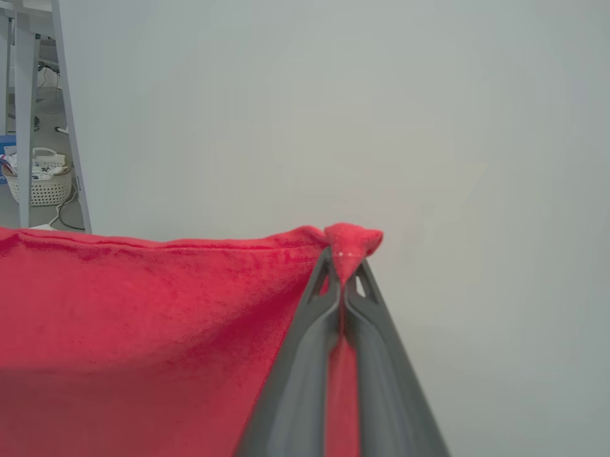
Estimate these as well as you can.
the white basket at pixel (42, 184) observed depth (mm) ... 1363
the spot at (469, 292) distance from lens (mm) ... 356
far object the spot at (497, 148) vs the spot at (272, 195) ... spot at (272, 195)
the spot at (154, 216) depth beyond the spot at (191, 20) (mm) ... 148
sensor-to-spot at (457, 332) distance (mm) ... 380
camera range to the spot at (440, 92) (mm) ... 313
